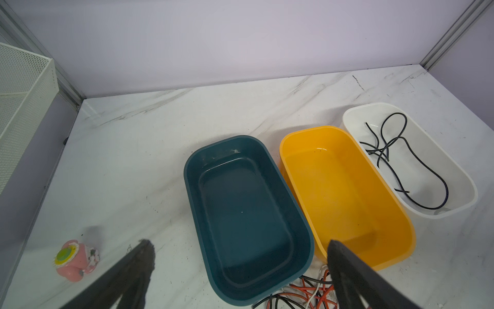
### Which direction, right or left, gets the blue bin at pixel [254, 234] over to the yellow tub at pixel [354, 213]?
right

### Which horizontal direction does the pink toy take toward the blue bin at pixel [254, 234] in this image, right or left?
right

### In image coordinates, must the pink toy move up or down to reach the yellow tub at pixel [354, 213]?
up

